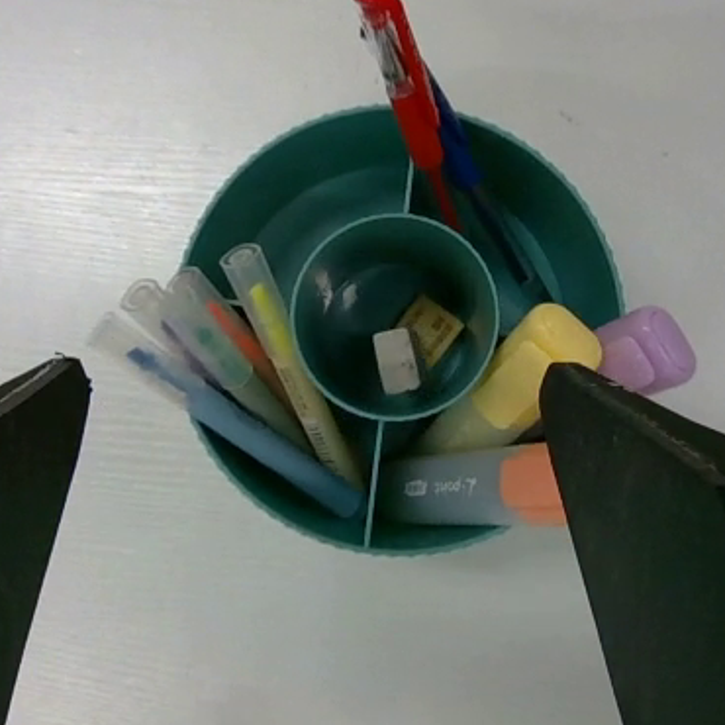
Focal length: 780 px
### Please find the distance between the red pen and the gripper's fingertips.
11.3 centimetres

### Work out how far left or right the small white eraser is from the claw.
2.9 centimetres right

### Is the round teal container at pixel (x=336, y=173) sitting left or right of the fingertips?
right

### Is the small white eraser still farther away than 14 centimetres along the line the tool tip is pointing?
no

### How far does the hand have to reach forward to get level with the round teal container at pixel (x=336, y=173)?
15.9 centimetres

